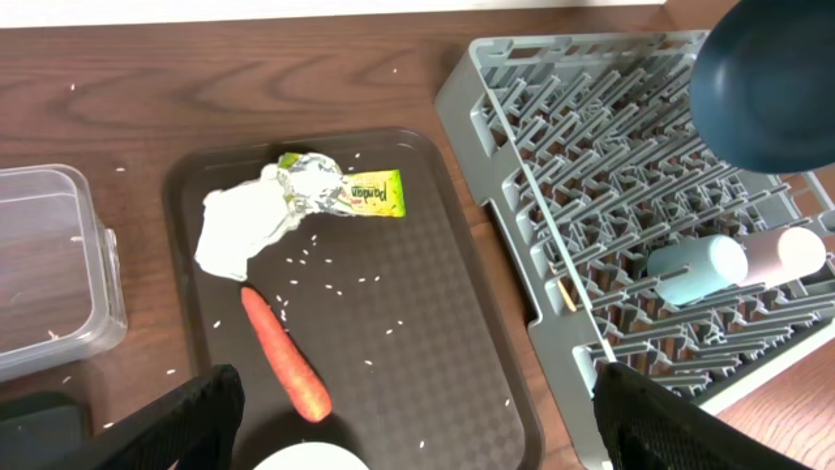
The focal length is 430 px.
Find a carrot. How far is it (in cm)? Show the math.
Pixel: (303, 385)
Edges: (243, 287), (322, 418)
Apparent span = sqrt((322 - 243)^2 + (418 - 287)^2) = 153 px
Actual span ≈ 13.6 cm
Distance = focal length * actual span / apparent span = 430 * 13.6 / 153 = 38.2 cm
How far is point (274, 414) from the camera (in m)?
0.372
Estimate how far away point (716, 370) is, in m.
0.507
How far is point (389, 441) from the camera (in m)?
0.394
